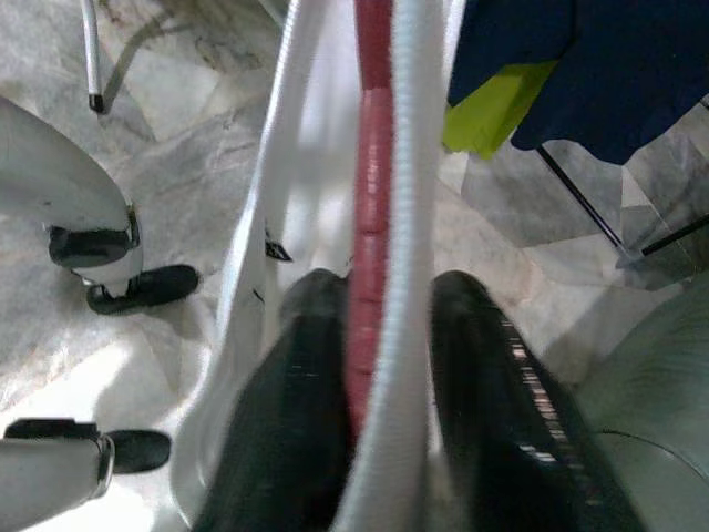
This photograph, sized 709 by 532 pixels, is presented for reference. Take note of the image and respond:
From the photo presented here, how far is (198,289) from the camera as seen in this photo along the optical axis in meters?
0.815

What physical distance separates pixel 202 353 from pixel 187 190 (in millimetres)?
319

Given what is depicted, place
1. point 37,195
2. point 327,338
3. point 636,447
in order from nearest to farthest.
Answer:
point 327,338 → point 37,195 → point 636,447

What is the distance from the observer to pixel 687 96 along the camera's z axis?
58.0 cm

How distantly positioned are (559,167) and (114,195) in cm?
97.9

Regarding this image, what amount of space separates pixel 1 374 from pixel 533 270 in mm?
1013

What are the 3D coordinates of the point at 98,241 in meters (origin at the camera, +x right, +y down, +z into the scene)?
(-0.275, -0.021, 0.479)

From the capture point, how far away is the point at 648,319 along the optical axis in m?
0.861

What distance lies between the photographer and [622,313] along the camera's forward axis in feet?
3.238

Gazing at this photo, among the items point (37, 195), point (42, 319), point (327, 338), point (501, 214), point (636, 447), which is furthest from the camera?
point (501, 214)

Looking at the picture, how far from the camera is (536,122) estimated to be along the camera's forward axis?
649 millimetres

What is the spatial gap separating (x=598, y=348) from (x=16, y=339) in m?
1.110

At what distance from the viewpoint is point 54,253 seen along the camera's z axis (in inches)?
17.96

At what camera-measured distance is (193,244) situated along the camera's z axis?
83.9 centimetres

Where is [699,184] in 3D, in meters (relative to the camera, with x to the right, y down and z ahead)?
(0.888, -0.195, 1.132)

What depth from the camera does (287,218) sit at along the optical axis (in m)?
0.126

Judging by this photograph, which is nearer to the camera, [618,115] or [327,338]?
[327,338]

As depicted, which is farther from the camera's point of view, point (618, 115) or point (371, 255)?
point (618, 115)

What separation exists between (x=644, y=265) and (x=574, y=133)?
544 mm

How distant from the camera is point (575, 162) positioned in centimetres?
109.1

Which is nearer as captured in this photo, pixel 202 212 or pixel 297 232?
pixel 297 232

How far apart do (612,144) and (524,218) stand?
1.176 feet

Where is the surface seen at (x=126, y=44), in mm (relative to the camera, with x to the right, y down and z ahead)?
(-483, -460, 945)
